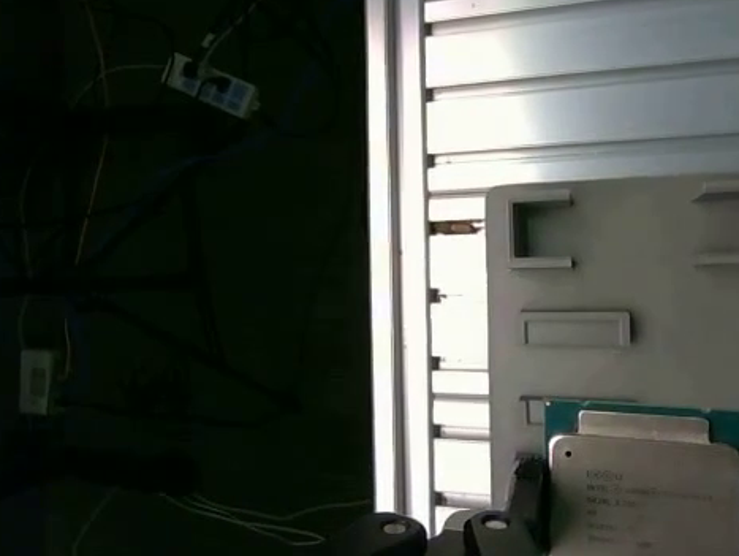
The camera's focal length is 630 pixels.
Q: How far is the spot at pixel x=253, y=190 from where the picture was taken (millimetres)?
A: It's 1281 mm away.
Q: I'd like the distance from the camera to the cpu near x=646, y=521. In millimetres, please.
A: Its depth is about 145 mm.
Q: What's the spatial distance between the spot at pixel x=402, y=525 and the spot at pixel x=537, y=72 (millimetres)?
A: Roughly 296 mm in a straight line.
